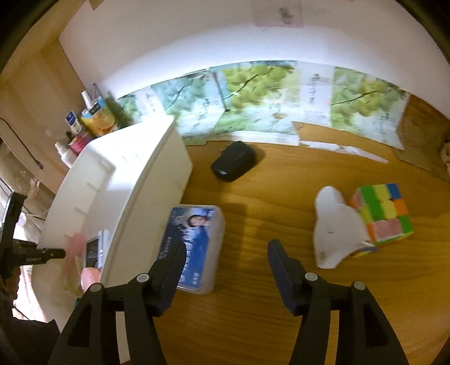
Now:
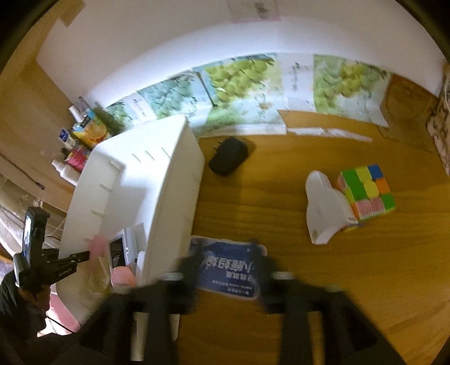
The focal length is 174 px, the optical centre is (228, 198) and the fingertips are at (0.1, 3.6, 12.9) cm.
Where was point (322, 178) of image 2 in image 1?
[335, 194]
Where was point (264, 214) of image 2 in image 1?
[266, 228]
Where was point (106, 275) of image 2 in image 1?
[79, 275]
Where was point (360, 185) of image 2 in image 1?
[377, 204]
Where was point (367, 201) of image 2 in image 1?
[384, 222]
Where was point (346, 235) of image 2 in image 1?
[355, 261]
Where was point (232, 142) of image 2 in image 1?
[239, 147]
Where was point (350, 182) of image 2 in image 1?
[368, 199]
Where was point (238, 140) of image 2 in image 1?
[246, 146]
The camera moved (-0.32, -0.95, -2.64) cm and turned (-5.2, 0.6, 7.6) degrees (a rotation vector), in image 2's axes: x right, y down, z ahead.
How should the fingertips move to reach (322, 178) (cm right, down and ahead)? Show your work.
Same point in image 1: (335, 194)
Lens distortion: significant, but it mostly cancels in the depth
Without the rotation = (335, 194) rotated by (5.2, -0.6, -7.6) degrees = (331, 164)
Disparity in y = 164 − 178 = -14 px
Pixels from centre = 164 − 198 = -34 px
Depth = (focal length × move down − pixels from centre × move ahead) / disparity = (174 × (-0.95) − (-34) × (-2.64)) / (-14) = (-165.3 − 89.76) / (-14) = -255.06 / (-14) = 18.2 cm
Right of the camera ≈ 11.1 cm
Down from the camera ≈ -2.4 cm
Offset = (right, down, depth) − fingertips = (11.1, -2.4, 18.2) − (0.1, 3.6, 12.9) = (11.0, -6.0, 5.3) cm
Between the fingers? no
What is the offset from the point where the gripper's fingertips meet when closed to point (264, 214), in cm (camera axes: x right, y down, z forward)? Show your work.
Same point in image 1: (266, 228)
Lens distortion: small
Without the rotation = (266, 228) rotated by (5.2, -0.6, -7.6) degrees = (266, 207)
Disparity in y = 207 − 214 = -7 px, too small to triangulate
Depth ≈ 21.7 cm
Right of the camera = (x − centre x) × depth / focal length = (264 − 228) × 21.7 / 174 = 4.5 cm
Down from the camera = (y − centre y) × depth / focal length = (214 − 198) × 21.7 / 174 = 2.0 cm
Offset = (right, down, depth) − fingertips = (4.5, 2.0, 21.7) − (0.1, 3.6, 12.9) = (4.4, -1.6, 8.8) cm
Between the fingers? no
